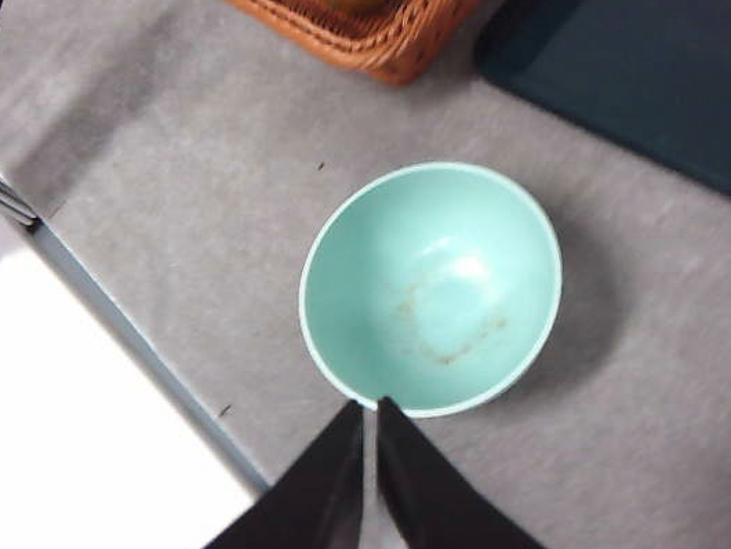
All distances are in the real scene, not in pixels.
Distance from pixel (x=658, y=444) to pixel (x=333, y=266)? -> I get 16.9 cm.
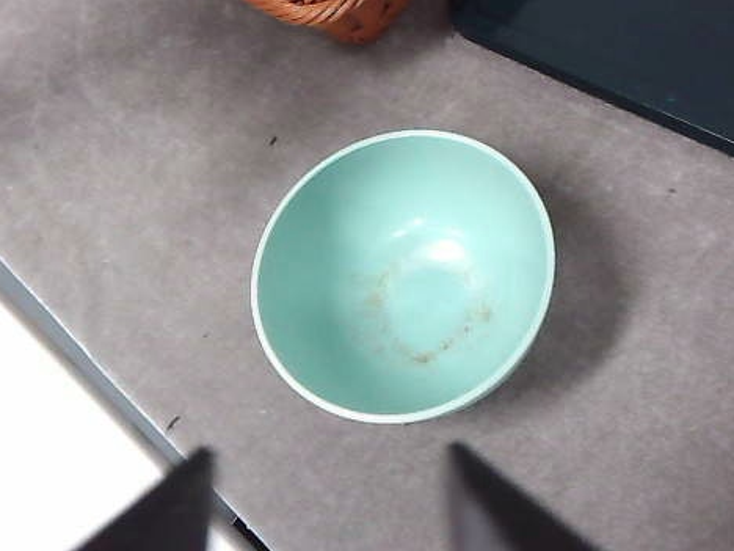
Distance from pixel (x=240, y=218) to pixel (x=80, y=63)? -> I get 18.0 cm.
